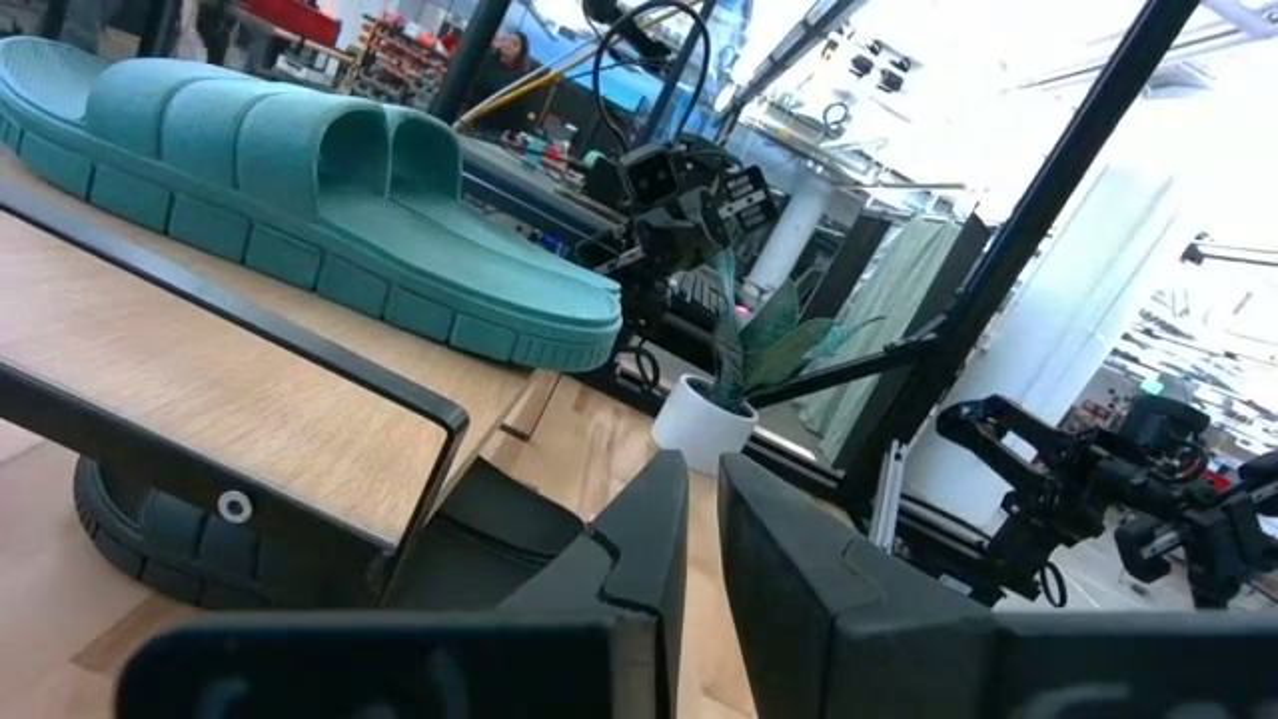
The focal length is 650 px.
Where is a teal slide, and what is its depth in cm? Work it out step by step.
Position in the image: (294, 178)
Edge pixels: (274, 276), (344, 96)
Size in the image = √((344 - 274)² + (276 - 96)²) = 193 px
Actual size ≈ 7.5 cm
Depth = focal length · actual size / size in the image = 650 · 7.5 / 193 = 25.3 cm
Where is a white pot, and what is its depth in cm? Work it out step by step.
Position in the image: (703, 430)
Edge pixels: (663, 403), (740, 450)
Size in the image = √((740 - 663)² + (450 - 403)²) = 90 px
Actual size ≈ 9.6 cm
Depth = focal length · actual size / size in the image = 650 · 9.6 / 90 = 69.3 cm
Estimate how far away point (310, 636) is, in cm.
3.4
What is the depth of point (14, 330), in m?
0.145
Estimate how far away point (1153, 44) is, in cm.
60.2
